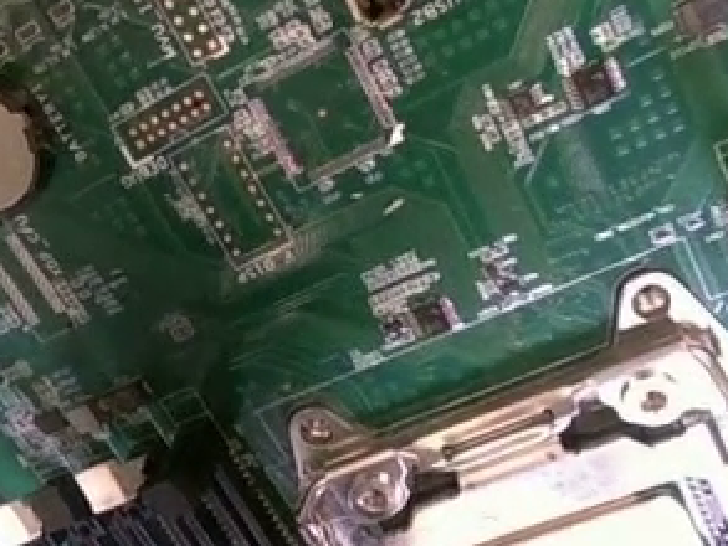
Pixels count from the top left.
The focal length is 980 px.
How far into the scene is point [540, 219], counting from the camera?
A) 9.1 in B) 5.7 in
B
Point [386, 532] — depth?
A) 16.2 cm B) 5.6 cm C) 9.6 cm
A
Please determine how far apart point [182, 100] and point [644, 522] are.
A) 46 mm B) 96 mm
B
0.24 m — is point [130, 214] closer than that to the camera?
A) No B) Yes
B
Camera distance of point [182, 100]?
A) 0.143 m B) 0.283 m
A
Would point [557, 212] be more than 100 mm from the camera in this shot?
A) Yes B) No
A
